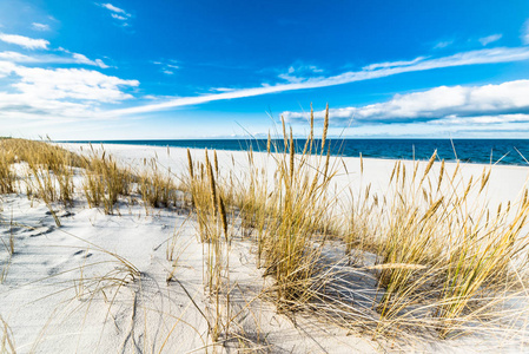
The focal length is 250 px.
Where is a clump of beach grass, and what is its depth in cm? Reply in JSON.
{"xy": [105, 182], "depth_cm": 294.6}
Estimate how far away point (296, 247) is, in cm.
160.5
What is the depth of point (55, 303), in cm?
148.5
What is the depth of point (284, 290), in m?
1.602
